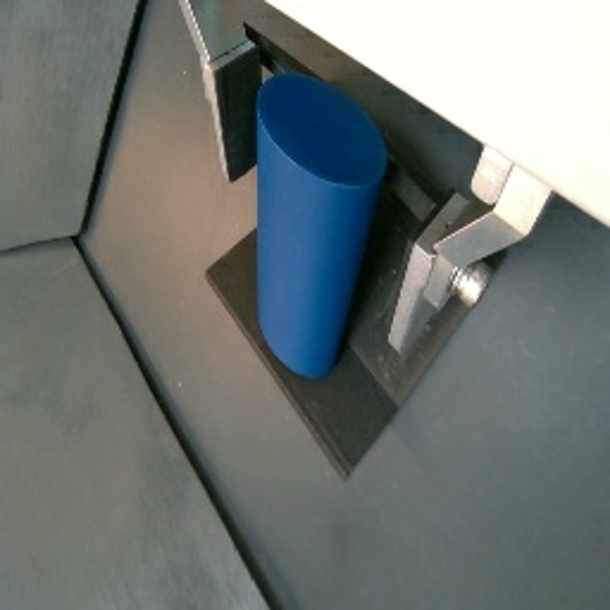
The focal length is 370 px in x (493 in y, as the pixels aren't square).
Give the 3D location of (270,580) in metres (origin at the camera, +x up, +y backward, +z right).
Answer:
(-0.149, -0.266, -0.020)

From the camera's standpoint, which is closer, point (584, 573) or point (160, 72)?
point (584, 573)

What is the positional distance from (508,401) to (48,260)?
0.39m

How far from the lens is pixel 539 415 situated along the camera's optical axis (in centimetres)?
16.7

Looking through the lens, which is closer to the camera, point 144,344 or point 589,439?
point 589,439

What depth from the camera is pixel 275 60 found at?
0.513 feet

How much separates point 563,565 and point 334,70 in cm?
21.6

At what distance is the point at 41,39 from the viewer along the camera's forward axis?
0.938 ft

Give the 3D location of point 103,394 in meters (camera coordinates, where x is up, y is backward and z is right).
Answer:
(-0.056, -0.309, -0.163)

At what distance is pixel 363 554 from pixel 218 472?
0.396ft

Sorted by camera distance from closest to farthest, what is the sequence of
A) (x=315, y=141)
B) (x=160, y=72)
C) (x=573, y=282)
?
1. (x=315, y=141)
2. (x=573, y=282)
3. (x=160, y=72)

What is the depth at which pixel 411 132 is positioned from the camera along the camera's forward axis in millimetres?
188

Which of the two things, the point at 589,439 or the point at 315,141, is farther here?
the point at 589,439

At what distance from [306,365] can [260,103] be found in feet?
0.32

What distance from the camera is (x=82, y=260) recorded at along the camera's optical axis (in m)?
0.36

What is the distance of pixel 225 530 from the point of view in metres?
0.27

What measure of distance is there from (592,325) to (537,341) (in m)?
0.02

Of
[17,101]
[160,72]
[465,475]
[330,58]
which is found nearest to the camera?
[465,475]

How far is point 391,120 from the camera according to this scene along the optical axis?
19.2 centimetres

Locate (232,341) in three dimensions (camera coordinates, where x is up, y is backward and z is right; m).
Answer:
(-0.020, -0.267, -0.047)

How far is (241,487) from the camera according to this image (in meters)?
0.27

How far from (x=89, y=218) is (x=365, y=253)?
0.28 meters

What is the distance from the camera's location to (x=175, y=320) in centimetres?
29.9
